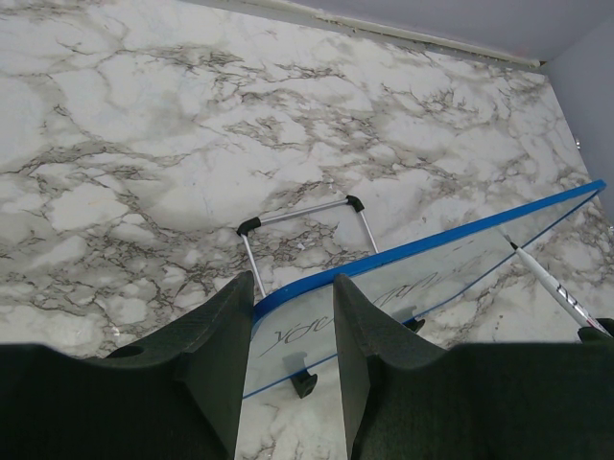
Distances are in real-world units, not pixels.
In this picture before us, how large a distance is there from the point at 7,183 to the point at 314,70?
0.36 metres

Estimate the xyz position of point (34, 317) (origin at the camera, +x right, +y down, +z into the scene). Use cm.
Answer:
(-20.9, 6.3, 28.1)

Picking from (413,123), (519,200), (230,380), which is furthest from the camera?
(519,200)

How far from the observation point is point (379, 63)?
54.8 centimetres

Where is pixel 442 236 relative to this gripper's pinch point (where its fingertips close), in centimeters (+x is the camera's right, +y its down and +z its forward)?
(7.4, -1.8, 4.1)

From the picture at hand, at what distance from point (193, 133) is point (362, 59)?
284 mm

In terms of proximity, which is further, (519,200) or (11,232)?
(519,200)

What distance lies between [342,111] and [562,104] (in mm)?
584

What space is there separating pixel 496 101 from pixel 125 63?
588 millimetres

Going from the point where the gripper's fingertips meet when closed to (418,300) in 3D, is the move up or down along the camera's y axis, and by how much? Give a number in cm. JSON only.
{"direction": "down", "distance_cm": 3.7}

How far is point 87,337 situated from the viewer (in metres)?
0.29

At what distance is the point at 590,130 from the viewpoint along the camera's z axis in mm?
741

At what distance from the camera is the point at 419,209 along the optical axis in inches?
19.34

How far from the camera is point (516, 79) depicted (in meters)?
0.71

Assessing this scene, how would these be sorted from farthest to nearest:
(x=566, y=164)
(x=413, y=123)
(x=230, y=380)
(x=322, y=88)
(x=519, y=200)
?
(x=566, y=164), (x=519, y=200), (x=413, y=123), (x=322, y=88), (x=230, y=380)

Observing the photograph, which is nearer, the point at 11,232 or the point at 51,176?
the point at 11,232

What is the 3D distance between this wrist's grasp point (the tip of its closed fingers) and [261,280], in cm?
22.4

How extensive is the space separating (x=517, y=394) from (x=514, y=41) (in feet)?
2.85

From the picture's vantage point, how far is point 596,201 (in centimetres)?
69.8

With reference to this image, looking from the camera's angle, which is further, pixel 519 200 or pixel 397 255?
pixel 519 200

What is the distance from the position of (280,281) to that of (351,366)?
295 mm

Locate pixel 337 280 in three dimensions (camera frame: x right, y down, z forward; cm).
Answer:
(1.0, 1.7, 13.7)

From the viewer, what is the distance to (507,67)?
70.7 centimetres

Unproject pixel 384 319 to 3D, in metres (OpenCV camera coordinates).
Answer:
(0.019, 0.022, 0.096)

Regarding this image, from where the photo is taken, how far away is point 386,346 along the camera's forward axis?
3.07 inches

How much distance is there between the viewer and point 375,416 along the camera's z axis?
60mm

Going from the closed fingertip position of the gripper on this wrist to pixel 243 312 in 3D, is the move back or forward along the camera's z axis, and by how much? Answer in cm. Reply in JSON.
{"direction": "back", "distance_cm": 2.4}
